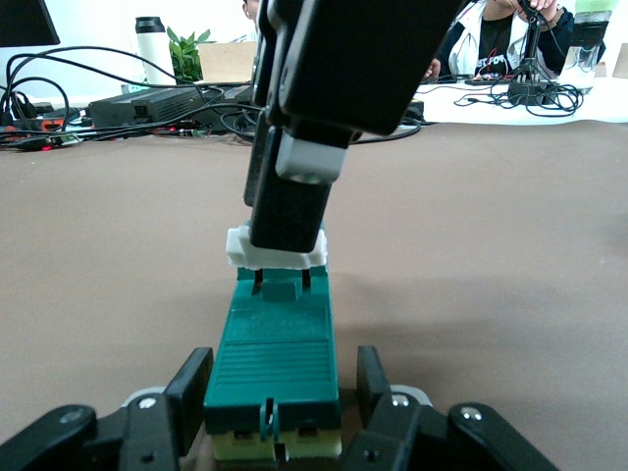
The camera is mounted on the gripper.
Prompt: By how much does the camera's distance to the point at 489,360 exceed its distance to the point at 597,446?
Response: Depth difference is 3.7 cm.

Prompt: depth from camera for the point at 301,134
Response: Approximately 12.1 cm.

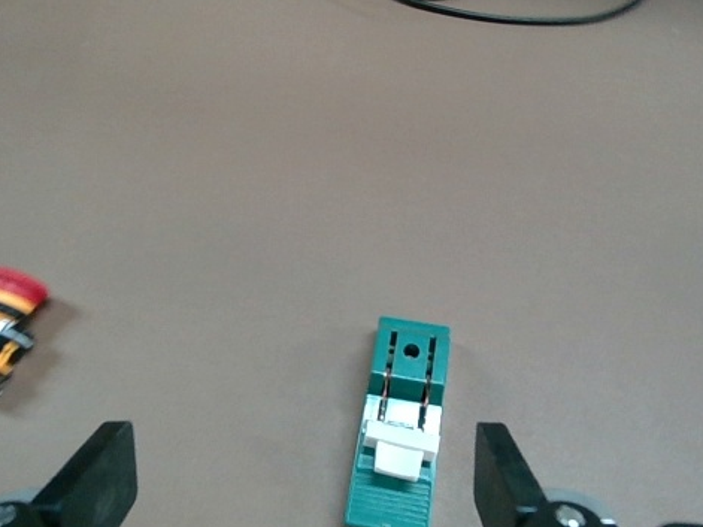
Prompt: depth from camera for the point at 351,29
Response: Approximately 51.7 cm.

